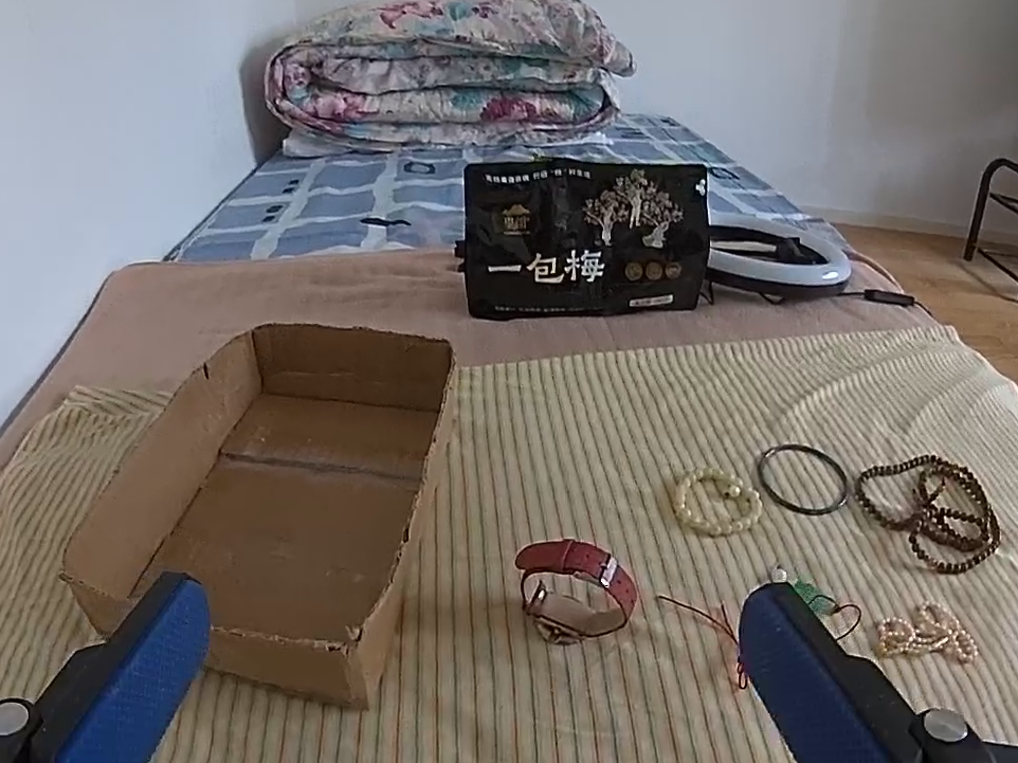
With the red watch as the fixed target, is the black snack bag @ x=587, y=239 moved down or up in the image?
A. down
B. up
A
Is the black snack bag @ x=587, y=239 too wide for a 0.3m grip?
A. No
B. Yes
A
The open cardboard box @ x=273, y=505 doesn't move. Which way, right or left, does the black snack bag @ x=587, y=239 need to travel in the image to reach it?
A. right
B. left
B
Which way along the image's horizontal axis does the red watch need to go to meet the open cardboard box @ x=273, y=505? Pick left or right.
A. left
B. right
A
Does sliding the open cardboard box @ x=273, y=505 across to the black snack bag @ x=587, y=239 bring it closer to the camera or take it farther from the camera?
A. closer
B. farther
B
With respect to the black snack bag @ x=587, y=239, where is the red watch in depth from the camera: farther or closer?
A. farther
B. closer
B
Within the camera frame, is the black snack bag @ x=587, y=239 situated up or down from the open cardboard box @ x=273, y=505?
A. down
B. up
B
